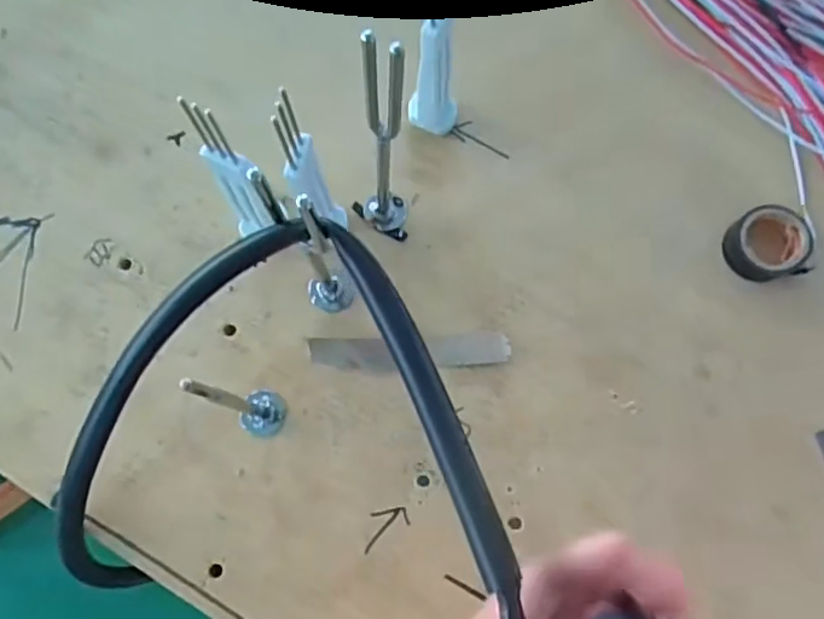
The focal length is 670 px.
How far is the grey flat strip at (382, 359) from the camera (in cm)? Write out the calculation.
Endpoints: (310, 357), (510, 349)
Real size ≈ 11.3 cm
Size in the image = √((510 − 310)² + (357 − 349)²) = 200 px
Distance from the camera = focal length × real size / size in the image = 670 × 11.3 / 200 = 37.9 cm
